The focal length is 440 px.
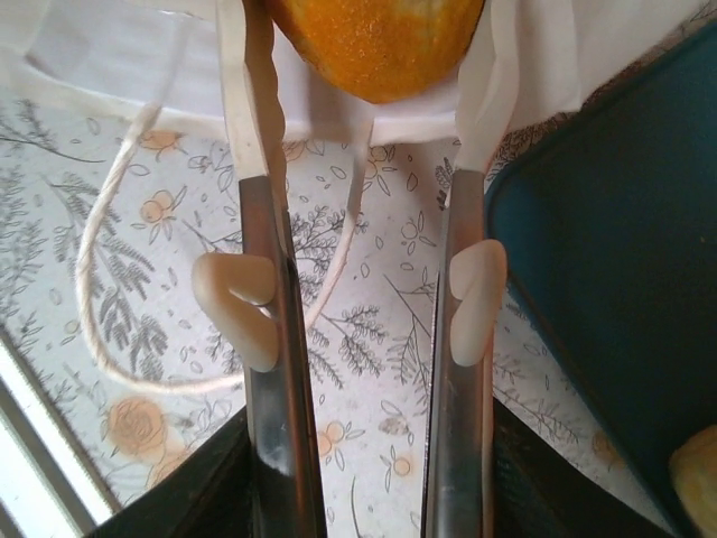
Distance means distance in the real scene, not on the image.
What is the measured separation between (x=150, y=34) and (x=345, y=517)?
0.737ft

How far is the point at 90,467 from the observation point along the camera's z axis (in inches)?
8.09

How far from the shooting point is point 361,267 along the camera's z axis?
21.4 cm

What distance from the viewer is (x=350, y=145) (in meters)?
0.21

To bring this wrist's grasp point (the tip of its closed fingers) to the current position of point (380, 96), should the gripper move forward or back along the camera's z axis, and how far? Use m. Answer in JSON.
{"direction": "forward", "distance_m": 0.026}

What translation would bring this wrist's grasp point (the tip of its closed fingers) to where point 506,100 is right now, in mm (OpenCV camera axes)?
(31, -71, 1)

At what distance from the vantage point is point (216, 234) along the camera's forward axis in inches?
8.32

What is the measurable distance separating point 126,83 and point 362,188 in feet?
0.35

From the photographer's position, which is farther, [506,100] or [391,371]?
[391,371]

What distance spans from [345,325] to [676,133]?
19.1cm

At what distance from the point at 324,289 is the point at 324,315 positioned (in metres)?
0.01

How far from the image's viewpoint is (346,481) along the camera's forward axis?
0.693ft

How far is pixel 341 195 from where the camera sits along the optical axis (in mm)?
214

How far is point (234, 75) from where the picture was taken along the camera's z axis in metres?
0.09

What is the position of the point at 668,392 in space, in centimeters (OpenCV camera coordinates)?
(15.3, 5.9, 21.4)

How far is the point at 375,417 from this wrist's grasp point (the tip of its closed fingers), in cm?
12.3

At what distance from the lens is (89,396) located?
207 mm

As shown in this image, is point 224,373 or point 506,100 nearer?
point 506,100

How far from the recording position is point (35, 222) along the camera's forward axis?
20.8cm

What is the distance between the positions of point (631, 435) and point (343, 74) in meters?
0.21

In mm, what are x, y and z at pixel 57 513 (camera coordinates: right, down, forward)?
(-142, 113, 203)

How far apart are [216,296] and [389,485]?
0.18 m

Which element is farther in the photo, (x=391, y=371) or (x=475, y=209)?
(x=391, y=371)

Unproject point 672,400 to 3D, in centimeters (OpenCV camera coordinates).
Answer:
(15.5, 6.3, 21.4)

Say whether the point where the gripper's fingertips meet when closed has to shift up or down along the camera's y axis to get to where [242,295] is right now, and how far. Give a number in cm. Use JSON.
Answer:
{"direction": "up", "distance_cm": 2.8}
